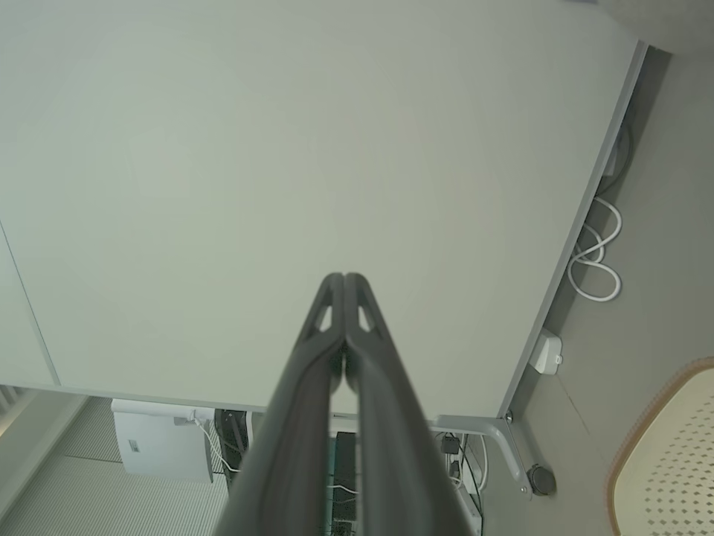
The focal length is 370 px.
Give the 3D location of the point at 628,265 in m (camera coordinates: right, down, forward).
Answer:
(0.499, -0.005, 0.669)

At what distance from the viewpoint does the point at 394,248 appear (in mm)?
737

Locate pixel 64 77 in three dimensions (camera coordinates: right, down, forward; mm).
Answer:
(-483, -314, 566)

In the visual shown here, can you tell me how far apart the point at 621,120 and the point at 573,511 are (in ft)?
2.554

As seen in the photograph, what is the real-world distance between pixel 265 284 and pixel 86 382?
59.2cm

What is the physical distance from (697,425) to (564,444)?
458 millimetres

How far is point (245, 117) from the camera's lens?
24.13 inches

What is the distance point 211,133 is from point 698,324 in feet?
2.699

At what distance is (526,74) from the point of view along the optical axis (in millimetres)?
587

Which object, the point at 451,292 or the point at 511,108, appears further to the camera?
the point at 451,292

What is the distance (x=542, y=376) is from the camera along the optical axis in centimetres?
91.5

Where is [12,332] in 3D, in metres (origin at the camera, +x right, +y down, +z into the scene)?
(-0.833, 0.156, 0.829)

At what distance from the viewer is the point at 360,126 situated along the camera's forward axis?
2.047 ft

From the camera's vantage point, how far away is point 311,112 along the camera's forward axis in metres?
0.611

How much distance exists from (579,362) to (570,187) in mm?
375

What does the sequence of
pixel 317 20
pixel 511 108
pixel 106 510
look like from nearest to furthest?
pixel 317 20 → pixel 511 108 → pixel 106 510

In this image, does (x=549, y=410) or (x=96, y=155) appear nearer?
(x=96, y=155)

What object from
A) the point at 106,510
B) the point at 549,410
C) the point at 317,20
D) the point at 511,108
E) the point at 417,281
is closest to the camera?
the point at 317,20

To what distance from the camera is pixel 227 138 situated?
2.063ft

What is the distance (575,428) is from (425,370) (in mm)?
336

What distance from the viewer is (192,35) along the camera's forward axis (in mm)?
550

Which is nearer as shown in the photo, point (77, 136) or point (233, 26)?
point (233, 26)

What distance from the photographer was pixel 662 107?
0.607m
